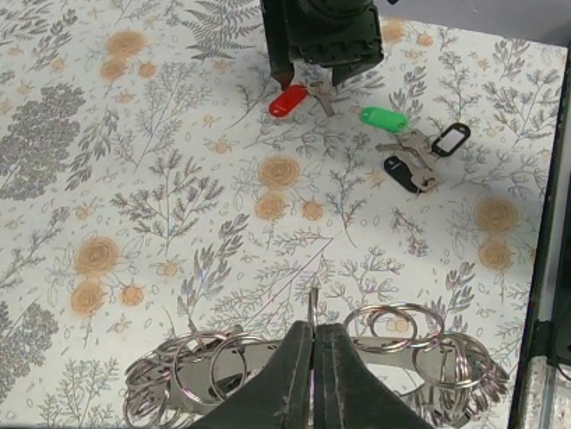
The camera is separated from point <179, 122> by 57.3 cm.
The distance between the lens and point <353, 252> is 46.7 cm.
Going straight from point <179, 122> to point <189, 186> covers 8.4 cm.
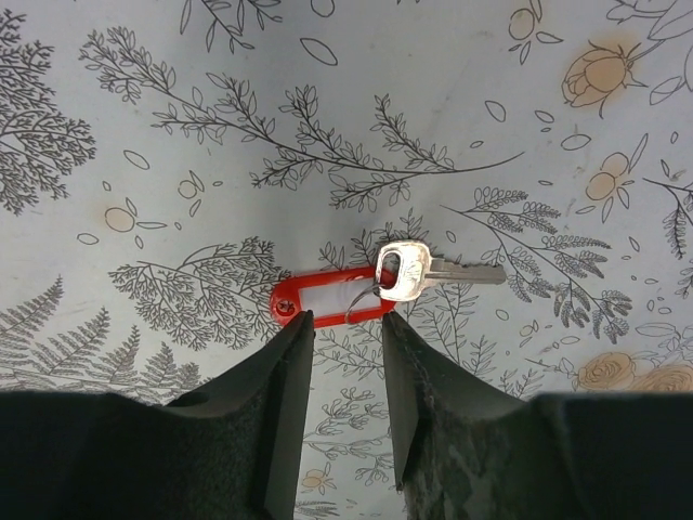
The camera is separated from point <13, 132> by 12.0 cm.
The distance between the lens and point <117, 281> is 15.0 cm.
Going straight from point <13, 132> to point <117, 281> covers 5.5 cm.
